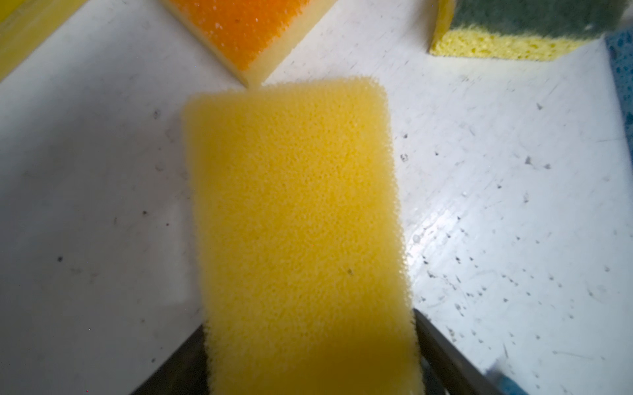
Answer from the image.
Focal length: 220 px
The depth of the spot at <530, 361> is 104 mm.
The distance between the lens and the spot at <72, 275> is 95 mm.
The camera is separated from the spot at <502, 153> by 105 mm.
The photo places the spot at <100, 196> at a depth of 96 mm.
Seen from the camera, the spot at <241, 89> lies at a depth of 99 mm.
